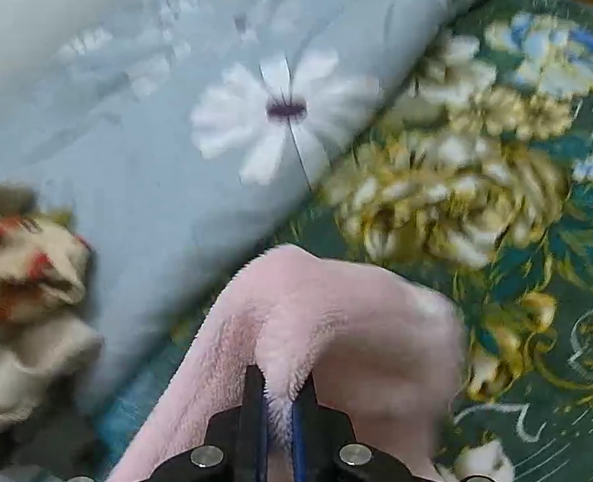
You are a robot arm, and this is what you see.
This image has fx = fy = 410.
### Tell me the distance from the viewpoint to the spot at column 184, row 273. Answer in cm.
35.9 cm

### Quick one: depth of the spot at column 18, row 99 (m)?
0.848 m

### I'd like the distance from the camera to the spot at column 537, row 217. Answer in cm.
31.5 cm

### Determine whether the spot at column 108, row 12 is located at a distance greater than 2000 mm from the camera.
No

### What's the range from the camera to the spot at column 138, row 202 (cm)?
41.7 cm

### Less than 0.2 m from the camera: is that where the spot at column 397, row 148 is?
No

